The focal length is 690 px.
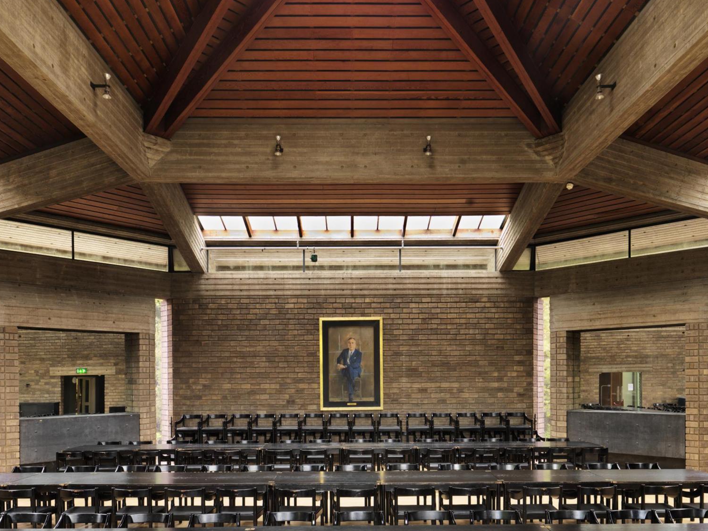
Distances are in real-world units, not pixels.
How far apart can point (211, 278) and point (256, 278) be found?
120cm

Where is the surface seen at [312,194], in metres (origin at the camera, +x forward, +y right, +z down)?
(14.64, -0.89, -1.51)

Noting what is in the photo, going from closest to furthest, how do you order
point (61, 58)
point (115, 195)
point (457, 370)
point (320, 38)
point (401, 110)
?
point (61, 58) < point (320, 38) < point (401, 110) < point (115, 195) < point (457, 370)

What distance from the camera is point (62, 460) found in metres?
13.6

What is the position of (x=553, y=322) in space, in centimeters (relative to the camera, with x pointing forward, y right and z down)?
(1774, 517, 147)

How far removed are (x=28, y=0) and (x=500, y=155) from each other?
7.34 m

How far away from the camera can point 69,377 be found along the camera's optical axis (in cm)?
1985

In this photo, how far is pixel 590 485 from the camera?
27.3 feet

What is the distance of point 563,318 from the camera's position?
17.5 meters

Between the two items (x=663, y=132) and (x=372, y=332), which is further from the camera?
(x=372, y=332)

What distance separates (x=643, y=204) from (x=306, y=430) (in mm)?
9336

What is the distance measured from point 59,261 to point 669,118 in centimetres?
1288

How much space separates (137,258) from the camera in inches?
706

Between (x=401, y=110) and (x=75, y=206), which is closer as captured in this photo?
(x=401, y=110)

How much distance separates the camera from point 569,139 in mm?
10712

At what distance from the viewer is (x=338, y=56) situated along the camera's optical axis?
9.77m

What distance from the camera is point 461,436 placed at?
16683 millimetres

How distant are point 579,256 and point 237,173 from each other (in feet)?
32.7

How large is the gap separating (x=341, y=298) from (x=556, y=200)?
6.48 meters

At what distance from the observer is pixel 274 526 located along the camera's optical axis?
6632 millimetres

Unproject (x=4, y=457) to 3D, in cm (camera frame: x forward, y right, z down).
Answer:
(1439, -731, 403)

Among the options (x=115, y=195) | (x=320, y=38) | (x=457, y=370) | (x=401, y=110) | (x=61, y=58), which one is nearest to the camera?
(x=61, y=58)

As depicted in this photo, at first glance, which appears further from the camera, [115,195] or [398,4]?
[115,195]
